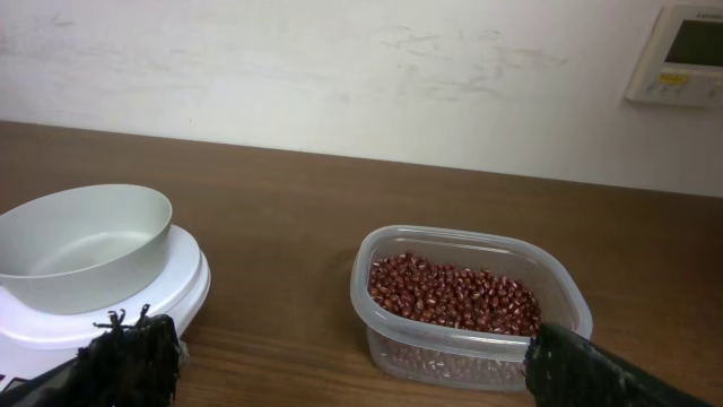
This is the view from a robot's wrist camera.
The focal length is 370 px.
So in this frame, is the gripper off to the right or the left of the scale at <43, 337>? Right.
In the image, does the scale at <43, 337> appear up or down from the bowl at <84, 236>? Down.
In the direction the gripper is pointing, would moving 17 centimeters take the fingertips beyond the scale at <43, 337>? Yes.
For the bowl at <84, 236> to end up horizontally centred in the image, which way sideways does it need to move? Right.
